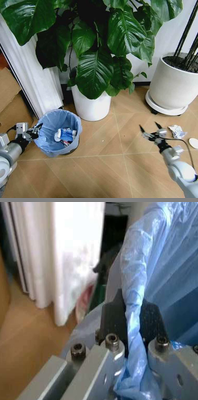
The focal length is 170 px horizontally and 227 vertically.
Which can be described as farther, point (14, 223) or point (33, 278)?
point (33, 278)

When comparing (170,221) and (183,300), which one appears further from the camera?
(183,300)

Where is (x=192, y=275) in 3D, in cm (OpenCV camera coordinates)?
(11.2, -2.3, 19.4)

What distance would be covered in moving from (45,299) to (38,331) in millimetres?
79

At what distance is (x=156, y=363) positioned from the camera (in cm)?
8.8

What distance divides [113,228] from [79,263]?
0.35 metres

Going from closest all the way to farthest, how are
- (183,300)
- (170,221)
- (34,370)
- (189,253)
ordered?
(170,221) → (189,253) → (183,300) → (34,370)

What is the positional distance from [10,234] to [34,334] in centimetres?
22.6

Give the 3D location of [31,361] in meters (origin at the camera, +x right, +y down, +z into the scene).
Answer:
(-0.191, 0.128, 0.495)

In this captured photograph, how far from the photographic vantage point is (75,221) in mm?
419

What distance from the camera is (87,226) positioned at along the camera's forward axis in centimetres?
46.3

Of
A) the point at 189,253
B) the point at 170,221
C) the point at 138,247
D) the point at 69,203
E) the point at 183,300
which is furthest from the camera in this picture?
the point at 69,203

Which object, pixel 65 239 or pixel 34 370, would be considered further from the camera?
pixel 34 370

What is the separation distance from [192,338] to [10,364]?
0.46 metres

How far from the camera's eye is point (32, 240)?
1.453 feet

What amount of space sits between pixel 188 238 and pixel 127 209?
70.1 cm

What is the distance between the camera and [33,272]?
50.3 cm

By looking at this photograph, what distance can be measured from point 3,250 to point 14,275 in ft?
0.28

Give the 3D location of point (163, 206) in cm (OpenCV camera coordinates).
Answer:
(5.2, -5.7, 13.1)

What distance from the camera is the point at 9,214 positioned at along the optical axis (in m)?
0.43

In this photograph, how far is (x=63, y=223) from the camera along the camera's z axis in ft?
1.27

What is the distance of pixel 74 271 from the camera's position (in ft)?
1.65

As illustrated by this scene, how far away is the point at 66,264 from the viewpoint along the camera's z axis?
0.46 m
